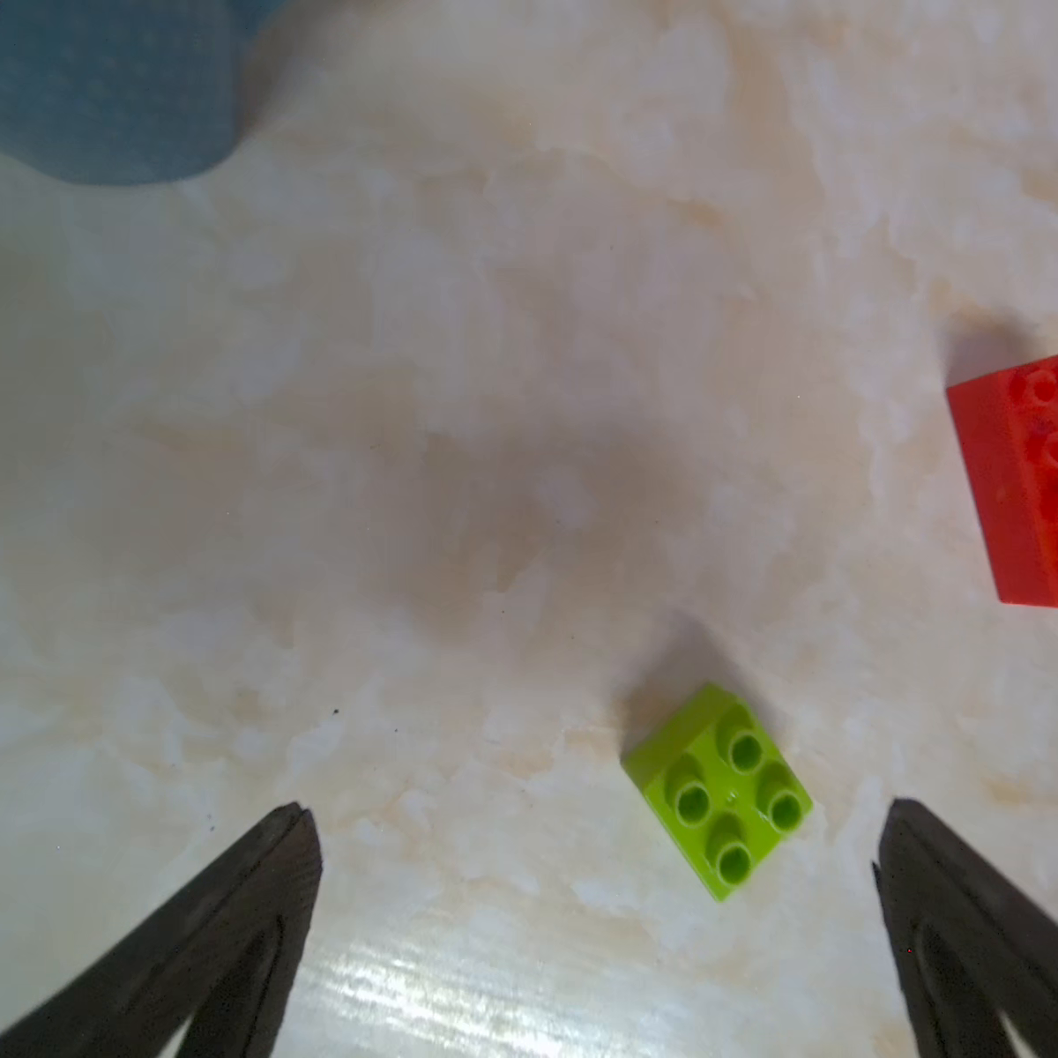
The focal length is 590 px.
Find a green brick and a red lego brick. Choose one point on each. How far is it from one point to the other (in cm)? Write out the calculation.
Green brick: at (726, 795), depth ~ 13.6 cm
Red lego brick: at (1037, 443), depth ~ 16.1 cm
Offset across the image ~ 11.9 cm
Depth offset = 16.1 - 13.6 = 2.5 cm
Distance = sqrt(offset across the image**2 + depth offset**2) = sqrt(11.9**2 + 2.5**2) = 12.2 cm
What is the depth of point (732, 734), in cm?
13.4
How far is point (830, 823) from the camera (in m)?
0.162
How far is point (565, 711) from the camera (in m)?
0.149
